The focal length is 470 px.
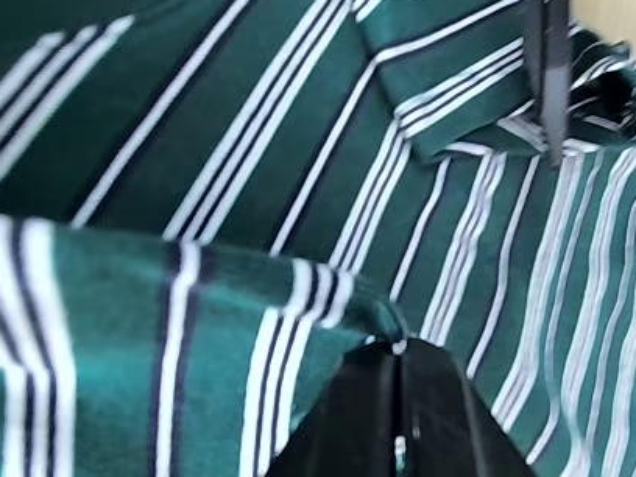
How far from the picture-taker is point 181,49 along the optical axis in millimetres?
138

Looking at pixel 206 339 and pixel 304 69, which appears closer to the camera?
pixel 206 339

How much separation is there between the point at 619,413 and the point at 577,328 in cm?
4.8

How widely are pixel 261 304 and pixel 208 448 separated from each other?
3.4cm

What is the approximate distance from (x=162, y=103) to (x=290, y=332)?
6.8 centimetres

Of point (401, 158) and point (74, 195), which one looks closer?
point (74, 195)

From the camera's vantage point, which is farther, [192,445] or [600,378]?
[600,378]

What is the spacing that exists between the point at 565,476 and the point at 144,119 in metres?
0.185

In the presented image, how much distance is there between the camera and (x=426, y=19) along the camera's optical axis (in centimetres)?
18.9

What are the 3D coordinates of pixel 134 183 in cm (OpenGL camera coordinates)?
(-4.3, 1.3, -12.1)

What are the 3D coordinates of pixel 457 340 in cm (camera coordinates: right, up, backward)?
(5.0, -3.6, -16.2)

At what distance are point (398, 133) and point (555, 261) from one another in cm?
9.5

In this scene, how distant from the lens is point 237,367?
0.103 m

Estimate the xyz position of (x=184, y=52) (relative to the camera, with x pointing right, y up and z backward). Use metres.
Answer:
(-0.035, 0.048, -0.139)

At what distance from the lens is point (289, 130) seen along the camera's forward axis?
15.1 cm

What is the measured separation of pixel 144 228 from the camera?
0.118m

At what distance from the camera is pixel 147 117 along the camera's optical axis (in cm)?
12.8

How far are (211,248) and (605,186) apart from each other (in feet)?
0.728

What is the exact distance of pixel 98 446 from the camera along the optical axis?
0.096 m

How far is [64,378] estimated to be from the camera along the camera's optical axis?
96 mm

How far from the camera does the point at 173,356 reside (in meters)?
0.100
